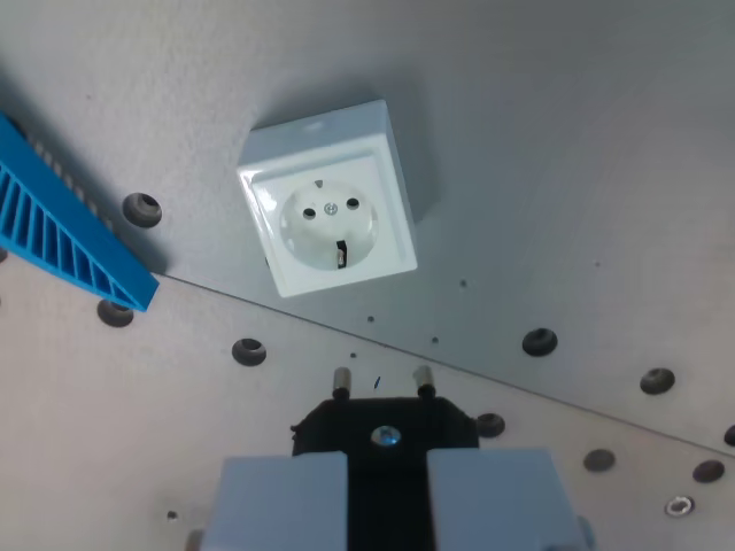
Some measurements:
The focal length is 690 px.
the surface at (255, 426) camera depth (metres) = 0.393
the surface at (417, 90) z distance from camera (metres) = 0.300
d(the surface at (481, 318), the surface at (360, 189)) (metres) = 0.118
the surface at (330, 204) distance to camera (metres) = 0.291
the surface at (523, 208) camera range (metres) = 0.326
